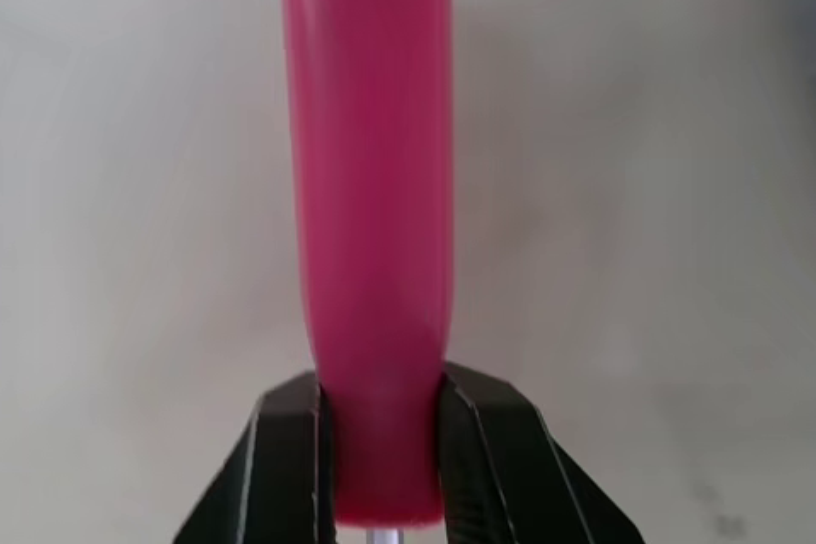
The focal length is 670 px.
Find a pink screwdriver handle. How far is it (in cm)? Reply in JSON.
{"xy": [367, 196], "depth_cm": 7.9}
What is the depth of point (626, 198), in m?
0.10
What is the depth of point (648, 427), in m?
0.11
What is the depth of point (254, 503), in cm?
6.6
